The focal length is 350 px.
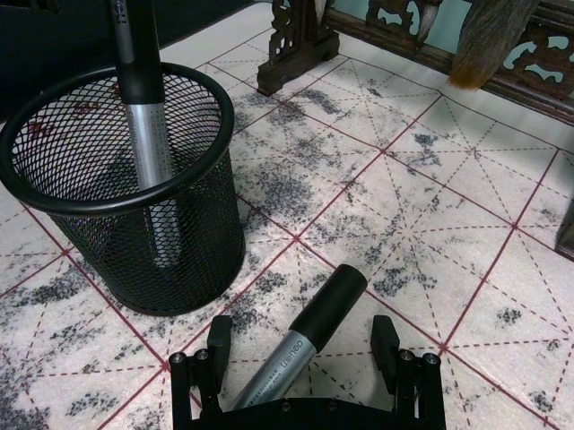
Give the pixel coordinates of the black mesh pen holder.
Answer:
(193, 243)

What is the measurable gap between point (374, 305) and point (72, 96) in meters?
0.188

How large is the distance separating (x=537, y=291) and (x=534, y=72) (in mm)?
131

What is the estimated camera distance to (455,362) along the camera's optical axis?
17.5 cm

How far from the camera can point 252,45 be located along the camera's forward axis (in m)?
0.360

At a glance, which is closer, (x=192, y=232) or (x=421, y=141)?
(x=192, y=232)

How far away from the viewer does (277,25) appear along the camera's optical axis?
0.939 feet

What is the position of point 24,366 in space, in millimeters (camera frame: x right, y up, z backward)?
(-128, -73, -170)

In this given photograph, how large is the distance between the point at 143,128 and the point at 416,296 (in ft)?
0.542

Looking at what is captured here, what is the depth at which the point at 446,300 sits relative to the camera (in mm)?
195

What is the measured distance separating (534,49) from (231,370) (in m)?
0.247

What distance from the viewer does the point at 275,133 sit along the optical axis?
0.278 meters

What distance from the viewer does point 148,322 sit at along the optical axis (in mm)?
185

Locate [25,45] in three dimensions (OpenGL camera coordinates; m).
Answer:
(-0.252, 0.165, -0.335)

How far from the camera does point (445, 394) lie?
0.545 feet

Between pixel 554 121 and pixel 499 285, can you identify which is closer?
pixel 499 285

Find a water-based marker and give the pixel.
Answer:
(291, 350)

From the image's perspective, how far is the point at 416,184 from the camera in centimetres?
24.7

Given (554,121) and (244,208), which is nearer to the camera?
(244,208)
